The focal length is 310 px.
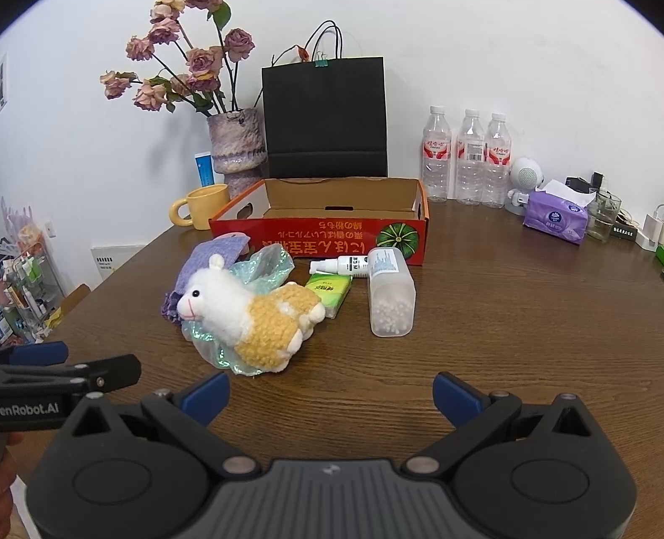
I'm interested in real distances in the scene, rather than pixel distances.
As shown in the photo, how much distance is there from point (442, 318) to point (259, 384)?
206 millimetres

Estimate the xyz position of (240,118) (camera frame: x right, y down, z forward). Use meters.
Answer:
(-0.202, -0.341, 0.617)

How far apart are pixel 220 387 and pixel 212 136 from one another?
2.228 feet

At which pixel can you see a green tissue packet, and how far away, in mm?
[330,291], 354 mm

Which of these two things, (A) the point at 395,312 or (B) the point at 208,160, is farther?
(B) the point at 208,160

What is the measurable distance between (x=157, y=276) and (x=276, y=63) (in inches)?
21.87

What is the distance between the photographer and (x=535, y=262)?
428 millimetres

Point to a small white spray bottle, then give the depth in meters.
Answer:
(343, 266), 0.401 meters

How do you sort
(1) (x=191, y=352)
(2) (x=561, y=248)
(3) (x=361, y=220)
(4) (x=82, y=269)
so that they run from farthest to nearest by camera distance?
(4) (x=82, y=269) → (2) (x=561, y=248) → (3) (x=361, y=220) → (1) (x=191, y=352)

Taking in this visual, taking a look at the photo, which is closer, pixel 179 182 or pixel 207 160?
pixel 207 160

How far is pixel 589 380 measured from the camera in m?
0.223

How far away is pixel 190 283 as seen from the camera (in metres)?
0.261

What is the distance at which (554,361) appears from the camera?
254 mm

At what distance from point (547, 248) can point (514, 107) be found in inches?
14.10

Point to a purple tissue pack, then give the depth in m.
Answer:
(557, 217), 0.494 m

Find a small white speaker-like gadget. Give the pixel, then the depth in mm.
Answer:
(524,178), 582 mm

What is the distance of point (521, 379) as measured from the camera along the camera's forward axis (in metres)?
0.243

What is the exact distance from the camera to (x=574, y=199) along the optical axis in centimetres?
49.7

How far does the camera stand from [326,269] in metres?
0.407

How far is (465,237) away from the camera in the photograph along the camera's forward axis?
51.5 centimetres

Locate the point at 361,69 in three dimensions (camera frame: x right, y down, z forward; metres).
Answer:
(0.055, -0.392, 0.514)
